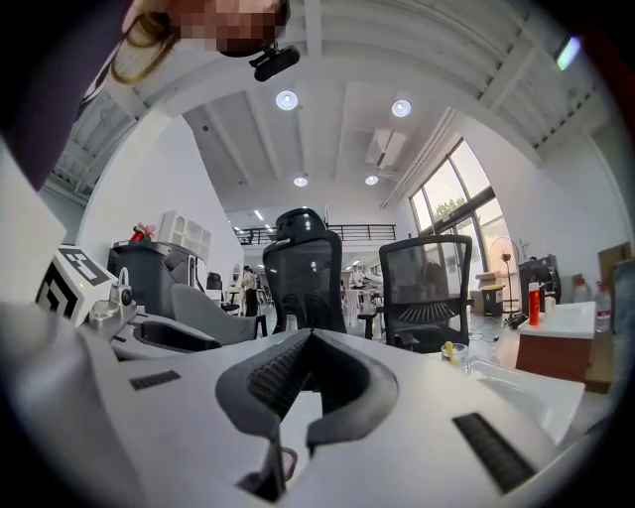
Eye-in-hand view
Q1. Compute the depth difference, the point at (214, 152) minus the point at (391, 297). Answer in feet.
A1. About 11.6 feet.

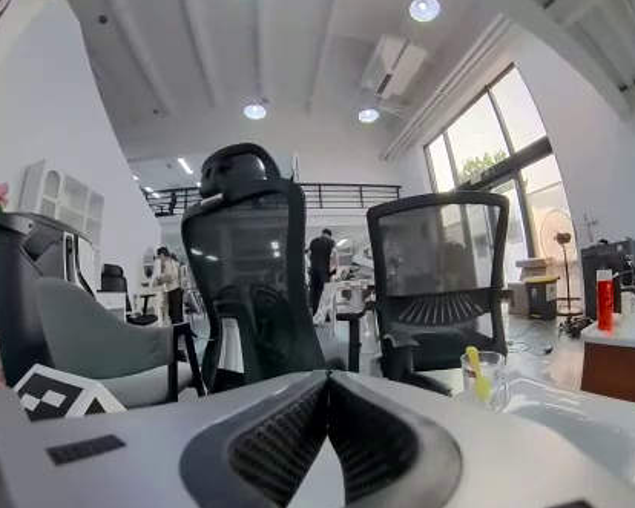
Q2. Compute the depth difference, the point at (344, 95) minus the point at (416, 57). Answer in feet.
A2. About 5.7 feet.

